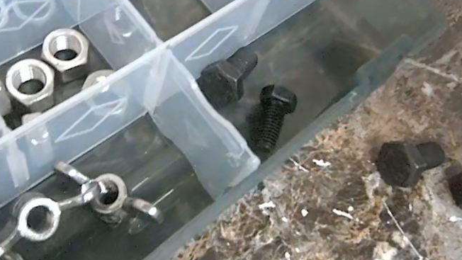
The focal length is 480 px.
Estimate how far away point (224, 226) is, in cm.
23.4
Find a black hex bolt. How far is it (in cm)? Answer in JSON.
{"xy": [401, 160], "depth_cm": 25.2}
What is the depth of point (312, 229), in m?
0.24
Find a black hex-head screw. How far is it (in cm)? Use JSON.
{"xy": [278, 104], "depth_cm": 25.1}
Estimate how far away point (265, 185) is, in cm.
24.7
